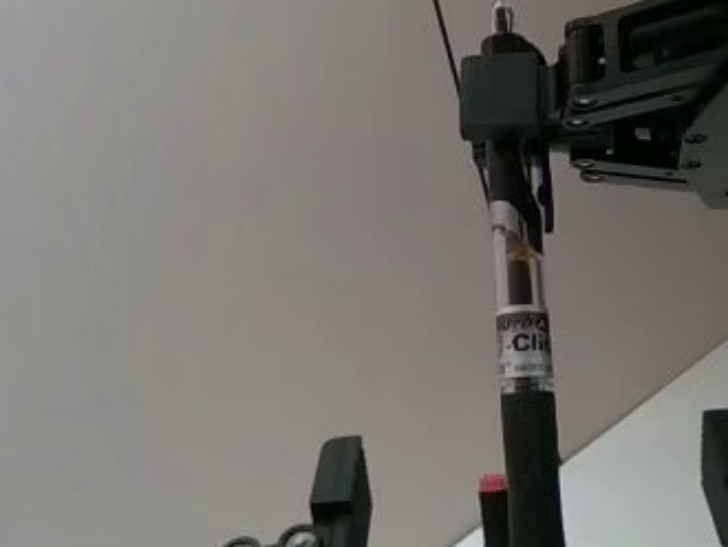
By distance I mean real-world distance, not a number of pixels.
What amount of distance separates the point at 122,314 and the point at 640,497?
1.123 ft

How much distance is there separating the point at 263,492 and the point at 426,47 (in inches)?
11.14

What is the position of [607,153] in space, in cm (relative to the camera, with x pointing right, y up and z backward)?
(5.9, 2.9, -20.5)

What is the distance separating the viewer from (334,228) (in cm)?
52.4

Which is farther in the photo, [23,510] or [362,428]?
[362,428]

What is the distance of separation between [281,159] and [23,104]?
13.5cm

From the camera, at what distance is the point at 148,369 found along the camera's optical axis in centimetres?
47.8

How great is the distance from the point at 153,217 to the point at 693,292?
44.6 centimetres

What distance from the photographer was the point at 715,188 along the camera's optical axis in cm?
21.2

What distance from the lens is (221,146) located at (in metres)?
0.486

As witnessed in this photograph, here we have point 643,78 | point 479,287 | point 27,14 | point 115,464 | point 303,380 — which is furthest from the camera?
point 479,287

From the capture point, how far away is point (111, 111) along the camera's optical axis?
1.497 ft

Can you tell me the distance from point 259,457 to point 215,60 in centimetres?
22.1

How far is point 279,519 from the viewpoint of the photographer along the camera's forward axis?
1.716 feet

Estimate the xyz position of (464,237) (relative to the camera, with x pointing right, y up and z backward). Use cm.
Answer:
(6.7, 2.4, -57.4)

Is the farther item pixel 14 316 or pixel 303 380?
pixel 303 380

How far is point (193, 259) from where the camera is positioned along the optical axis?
484mm

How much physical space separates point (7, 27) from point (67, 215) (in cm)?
9.4

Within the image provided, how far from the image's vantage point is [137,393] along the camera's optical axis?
0.477 meters

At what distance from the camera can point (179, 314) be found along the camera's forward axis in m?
0.484

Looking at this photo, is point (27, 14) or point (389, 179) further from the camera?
point (389, 179)

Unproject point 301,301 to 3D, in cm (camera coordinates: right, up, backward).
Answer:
(-3.5, -1.5, -51.8)

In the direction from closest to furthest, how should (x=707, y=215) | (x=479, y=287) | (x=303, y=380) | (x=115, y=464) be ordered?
1. (x=115, y=464)
2. (x=303, y=380)
3. (x=479, y=287)
4. (x=707, y=215)
